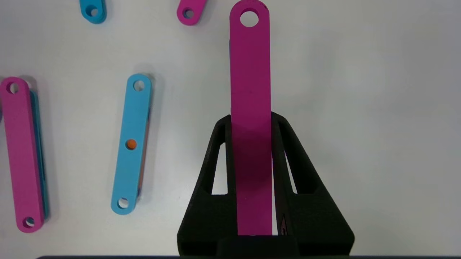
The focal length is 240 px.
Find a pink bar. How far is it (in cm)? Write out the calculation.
Location: (250, 71)
Opposite edges: (231, 118), (271, 117)
Span in pixels = √((271 − 231)² + (118 − 117)²) = 40 px
Physical span ≈ 2.1 cm
Depth = focal length × physical span ÷ span in pixels = 240 × 2.1 ÷ 40 = 12.6 cm
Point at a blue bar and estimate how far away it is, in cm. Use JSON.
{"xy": [130, 144], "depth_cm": 20.1}
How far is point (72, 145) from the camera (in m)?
0.206
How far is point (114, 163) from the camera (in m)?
0.209
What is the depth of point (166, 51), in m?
0.209
